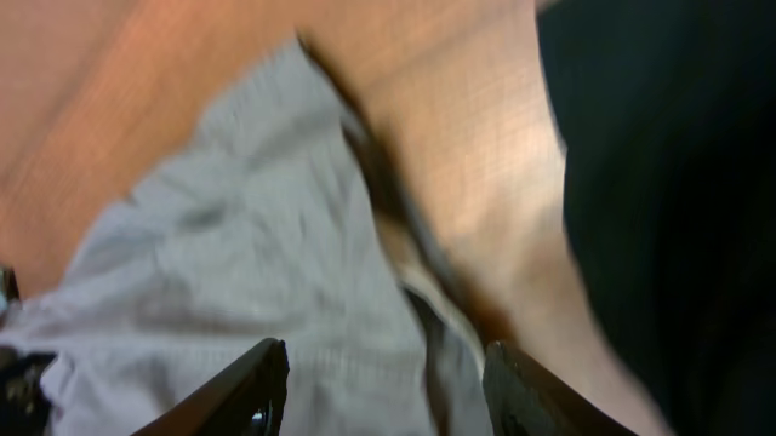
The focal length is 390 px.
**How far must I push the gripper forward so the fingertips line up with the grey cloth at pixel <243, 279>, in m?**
I'd say 0.124 metres.

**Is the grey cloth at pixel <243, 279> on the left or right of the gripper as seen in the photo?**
Looks like left.

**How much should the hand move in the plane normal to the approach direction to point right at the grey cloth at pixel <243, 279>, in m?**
Shift 0.084 metres left and 0.060 metres down.

